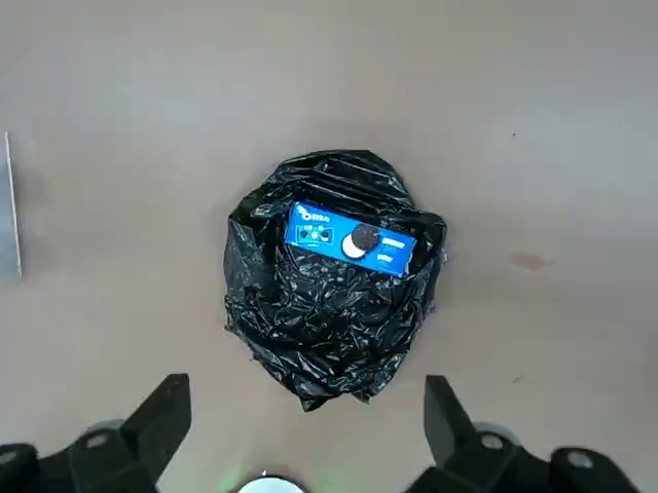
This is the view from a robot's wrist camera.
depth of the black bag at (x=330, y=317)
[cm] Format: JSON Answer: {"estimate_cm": 64.3}
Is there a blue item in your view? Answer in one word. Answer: Yes
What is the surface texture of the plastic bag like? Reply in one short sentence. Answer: It is shiny and crinkled all over.
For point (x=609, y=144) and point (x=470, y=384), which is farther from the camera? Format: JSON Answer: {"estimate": "point (x=470, y=384)"}
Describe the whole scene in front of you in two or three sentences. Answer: A crumpled black plastic bag sits in the middle of a plain, pale surface, with a blue box-like item with white print and a small round dark-and-white object on top of it. Two black gripper fingers reach in from the bottom corners, with part of a round white object between them at the bottom edge. The edge of a flat greyish object shows on the far left.
